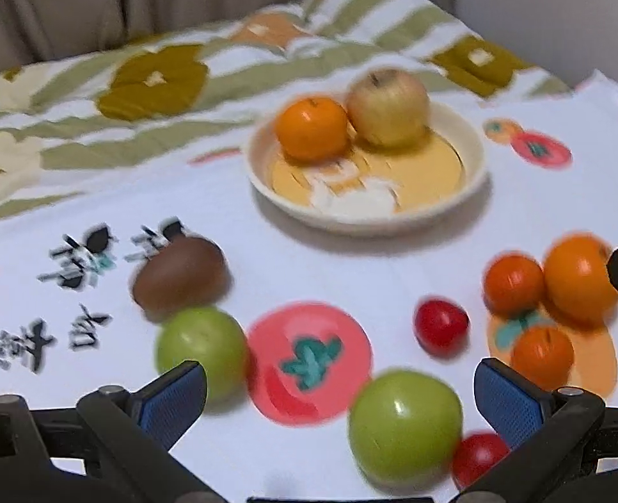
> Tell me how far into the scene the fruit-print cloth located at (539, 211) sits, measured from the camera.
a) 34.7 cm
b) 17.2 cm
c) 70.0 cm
a) 34.7 cm
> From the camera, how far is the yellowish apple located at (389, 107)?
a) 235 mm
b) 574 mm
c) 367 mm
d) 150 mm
c) 367 mm
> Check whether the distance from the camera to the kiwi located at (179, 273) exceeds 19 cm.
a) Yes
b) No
a) Yes
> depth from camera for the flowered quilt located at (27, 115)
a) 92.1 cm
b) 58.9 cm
a) 92.1 cm
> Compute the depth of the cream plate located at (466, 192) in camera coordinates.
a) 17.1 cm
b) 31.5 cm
b) 31.5 cm
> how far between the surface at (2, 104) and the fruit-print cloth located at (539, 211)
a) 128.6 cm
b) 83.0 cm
a) 128.6 cm
